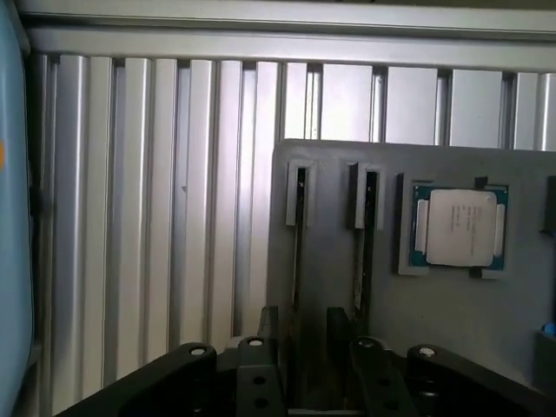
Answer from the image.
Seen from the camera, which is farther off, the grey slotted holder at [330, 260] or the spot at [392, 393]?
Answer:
The grey slotted holder at [330, 260], by depth.
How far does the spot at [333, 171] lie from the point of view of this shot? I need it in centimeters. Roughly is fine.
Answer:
Roughly 20 centimetres.
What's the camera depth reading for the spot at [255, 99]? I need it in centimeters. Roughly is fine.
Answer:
The spot at [255, 99] sits about 21 centimetres away.
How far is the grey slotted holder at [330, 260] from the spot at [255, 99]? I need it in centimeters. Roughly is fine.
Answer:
That's roughly 11 centimetres.
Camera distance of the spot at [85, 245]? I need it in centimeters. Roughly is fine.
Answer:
Depth: 21 centimetres.
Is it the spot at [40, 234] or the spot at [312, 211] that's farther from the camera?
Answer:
The farther one is the spot at [40, 234].
